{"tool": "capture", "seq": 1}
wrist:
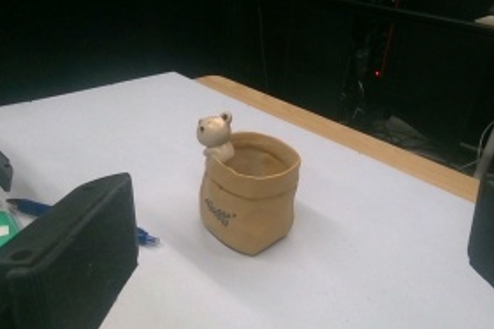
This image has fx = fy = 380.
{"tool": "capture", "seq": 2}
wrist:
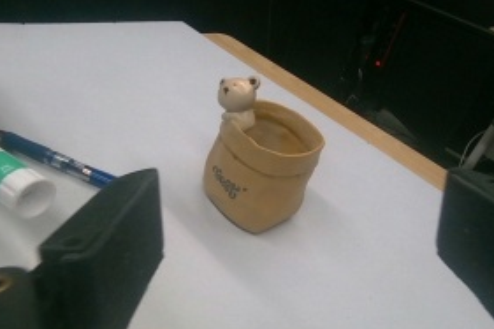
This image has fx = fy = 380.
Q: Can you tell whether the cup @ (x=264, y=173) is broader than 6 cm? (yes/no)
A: yes
